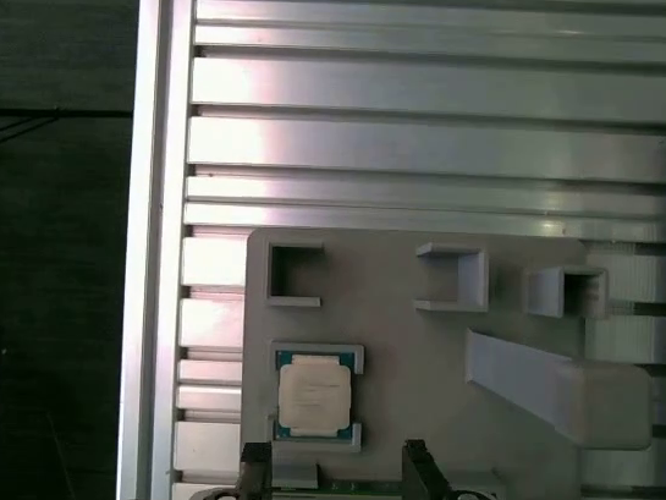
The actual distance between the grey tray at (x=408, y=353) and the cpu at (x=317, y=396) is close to 6 centimeters.
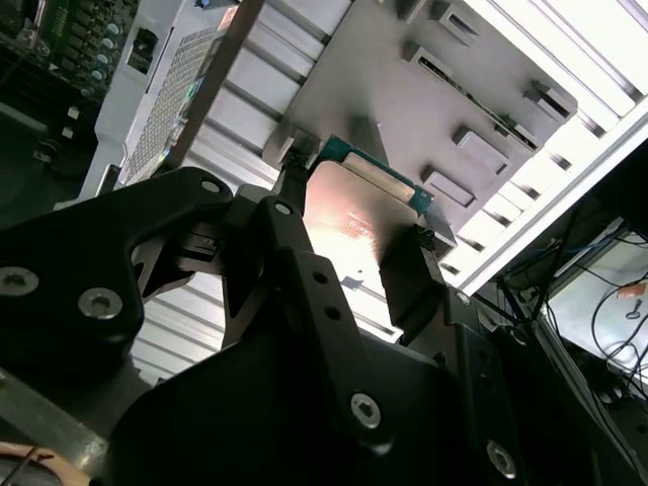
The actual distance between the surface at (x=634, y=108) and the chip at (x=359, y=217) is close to 37 centimeters.
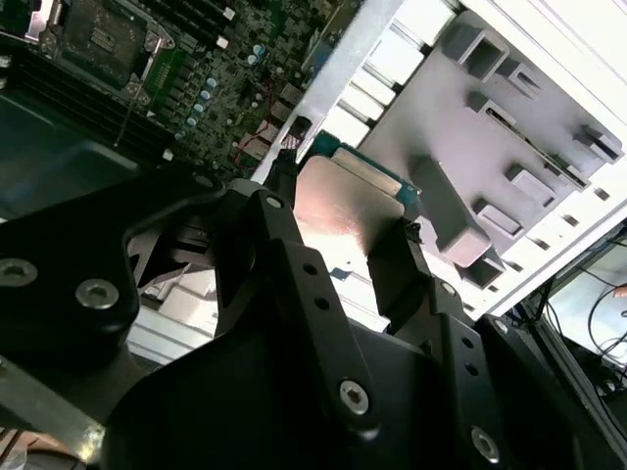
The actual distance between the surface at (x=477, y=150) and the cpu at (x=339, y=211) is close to 29 centimeters.
